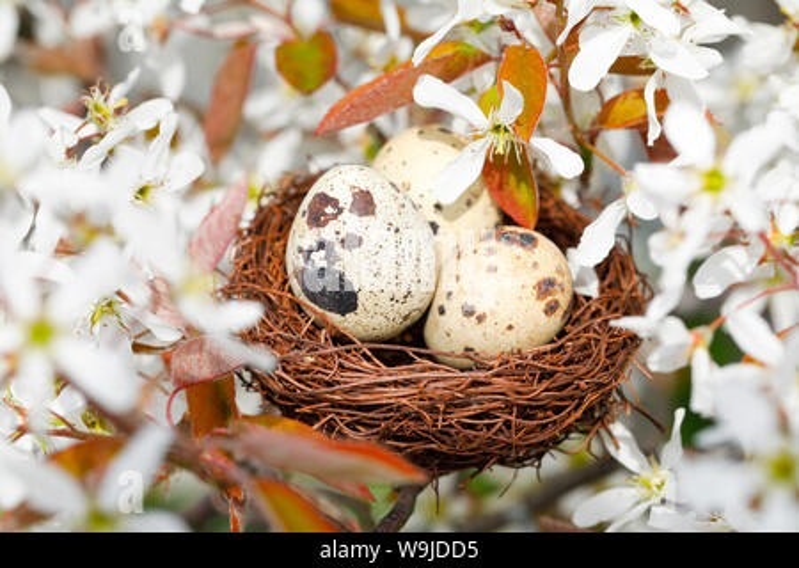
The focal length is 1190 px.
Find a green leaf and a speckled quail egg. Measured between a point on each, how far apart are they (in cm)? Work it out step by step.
Green leaf: at (400, 86), depth ≈ 23.8 cm
Speckled quail egg: at (361, 254), depth ≈ 23.8 cm
Gap across the image ≈ 3.5 cm
Depth gap = 23.8 − 23.8 = 0.0 cm
Total distance = √(gap across the image² + depth gap²) = √(3.5² + 0.0²) = 3.5 cm
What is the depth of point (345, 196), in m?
0.24
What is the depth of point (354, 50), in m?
0.31
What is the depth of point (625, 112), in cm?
23.7
